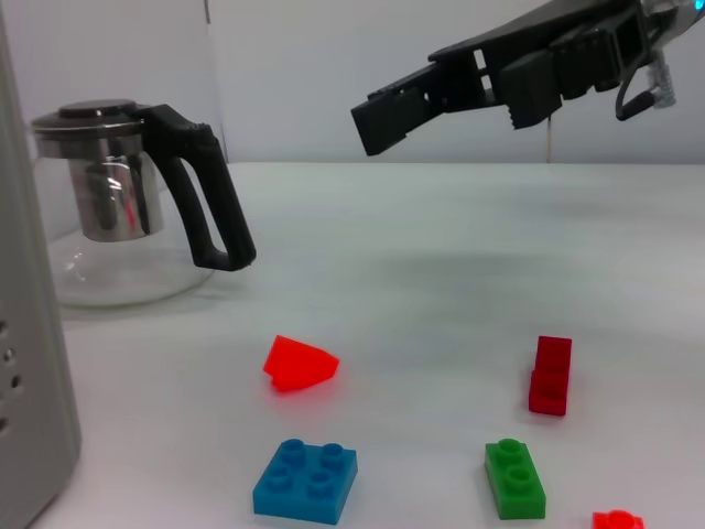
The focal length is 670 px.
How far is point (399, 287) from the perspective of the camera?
0.438m

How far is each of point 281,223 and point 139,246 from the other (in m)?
0.149

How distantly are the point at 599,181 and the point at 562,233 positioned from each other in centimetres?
16.0

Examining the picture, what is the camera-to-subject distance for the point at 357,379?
33.2cm

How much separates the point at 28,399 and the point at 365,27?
2.059 feet

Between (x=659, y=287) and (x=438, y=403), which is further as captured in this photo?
(x=659, y=287)

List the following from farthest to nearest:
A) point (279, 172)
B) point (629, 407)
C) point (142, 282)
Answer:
1. point (279, 172)
2. point (142, 282)
3. point (629, 407)

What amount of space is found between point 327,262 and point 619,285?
7.76 inches

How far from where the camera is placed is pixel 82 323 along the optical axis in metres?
0.418

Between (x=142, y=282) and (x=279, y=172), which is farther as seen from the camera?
(x=279, y=172)

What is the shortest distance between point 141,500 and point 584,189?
500 mm

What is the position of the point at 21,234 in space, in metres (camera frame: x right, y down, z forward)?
(-0.108, -0.012, 0.226)

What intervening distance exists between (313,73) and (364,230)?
0.315 metres

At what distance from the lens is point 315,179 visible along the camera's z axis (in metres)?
0.740

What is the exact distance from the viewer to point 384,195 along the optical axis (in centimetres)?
65.5

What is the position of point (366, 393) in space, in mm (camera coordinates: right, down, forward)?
(10, 59, 320)

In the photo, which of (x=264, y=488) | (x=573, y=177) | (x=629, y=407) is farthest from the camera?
(x=573, y=177)

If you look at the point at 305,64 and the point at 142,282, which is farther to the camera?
the point at 305,64

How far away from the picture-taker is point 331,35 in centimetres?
77.1

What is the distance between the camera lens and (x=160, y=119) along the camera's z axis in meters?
0.403

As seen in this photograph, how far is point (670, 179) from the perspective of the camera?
0.641 meters

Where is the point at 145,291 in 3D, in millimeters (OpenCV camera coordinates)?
(-134, 15, 450)

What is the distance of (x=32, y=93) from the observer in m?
0.557
